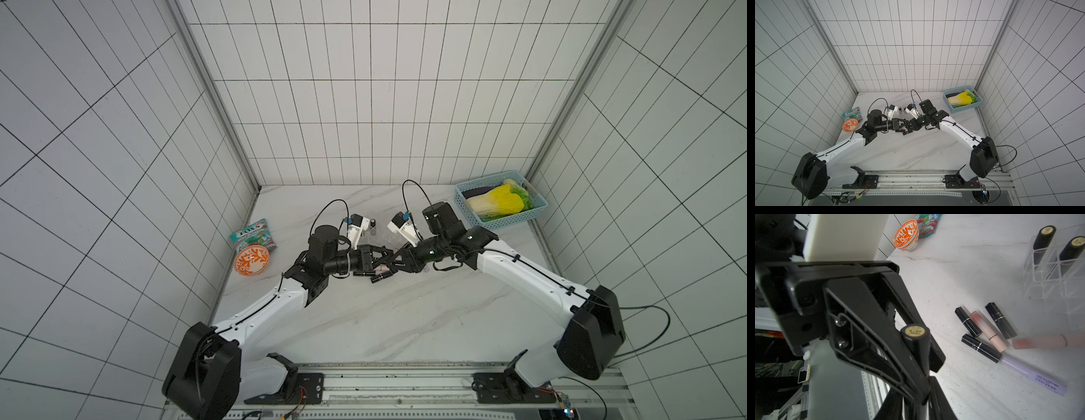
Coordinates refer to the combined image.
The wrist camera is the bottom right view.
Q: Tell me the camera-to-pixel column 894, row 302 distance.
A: approx. 9.5 cm
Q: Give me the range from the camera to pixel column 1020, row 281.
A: approx. 25.0 cm
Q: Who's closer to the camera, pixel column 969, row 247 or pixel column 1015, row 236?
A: pixel column 1015, row 236
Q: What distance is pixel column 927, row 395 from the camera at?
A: approx. 7.2 cm
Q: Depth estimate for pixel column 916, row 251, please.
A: approx. 46.2 cm
